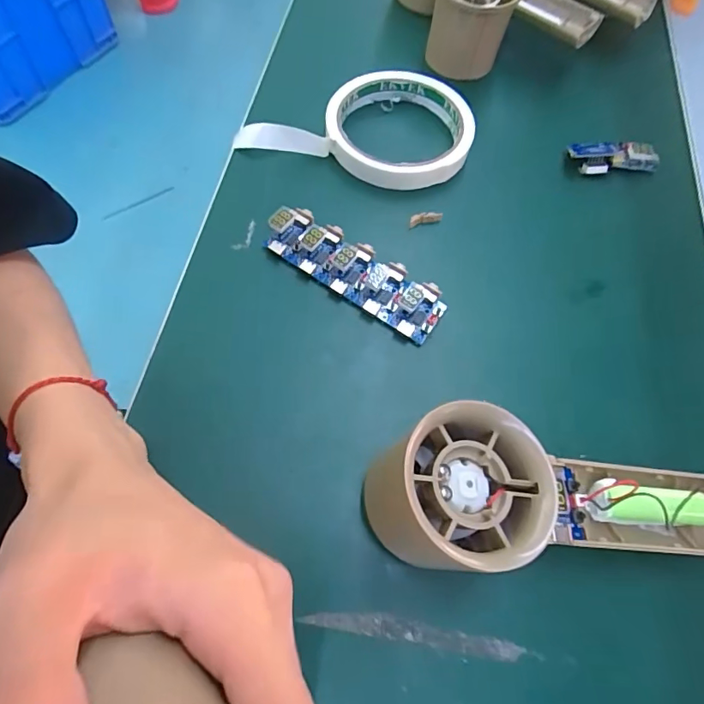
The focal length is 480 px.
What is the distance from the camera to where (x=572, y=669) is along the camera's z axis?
0.671 feet

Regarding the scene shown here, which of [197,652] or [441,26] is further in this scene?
[441,26]

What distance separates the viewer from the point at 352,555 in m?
0.217

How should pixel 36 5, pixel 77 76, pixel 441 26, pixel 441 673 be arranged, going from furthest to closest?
pixel 77 76
pixel 36 5
pixel 441 26
pixel 441 673

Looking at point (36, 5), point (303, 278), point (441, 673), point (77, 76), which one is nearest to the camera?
point (441, 673)

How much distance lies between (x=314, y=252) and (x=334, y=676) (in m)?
0.203

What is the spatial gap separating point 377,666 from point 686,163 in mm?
358

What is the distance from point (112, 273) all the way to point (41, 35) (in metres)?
0.579

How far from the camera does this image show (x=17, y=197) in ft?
0.762

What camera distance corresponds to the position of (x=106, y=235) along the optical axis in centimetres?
116.4

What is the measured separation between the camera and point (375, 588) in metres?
0.211

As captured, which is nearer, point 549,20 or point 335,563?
point 335,563

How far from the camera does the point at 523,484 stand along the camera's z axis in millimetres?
185

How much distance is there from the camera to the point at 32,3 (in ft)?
3.419

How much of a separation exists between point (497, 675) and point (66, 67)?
1.505 metres

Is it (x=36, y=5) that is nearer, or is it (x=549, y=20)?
(x=549, y=20)

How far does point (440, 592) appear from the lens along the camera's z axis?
0.211m

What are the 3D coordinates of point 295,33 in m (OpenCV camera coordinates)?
(-0.099, -0.546, 0.799)

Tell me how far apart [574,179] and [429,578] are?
259mm

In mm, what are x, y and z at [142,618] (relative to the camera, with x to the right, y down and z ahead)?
(-57, 71, 127)

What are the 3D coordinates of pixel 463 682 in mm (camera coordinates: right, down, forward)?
(44, 132, 198)

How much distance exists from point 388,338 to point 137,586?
170mm

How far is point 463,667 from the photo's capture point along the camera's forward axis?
20.0 centimetres
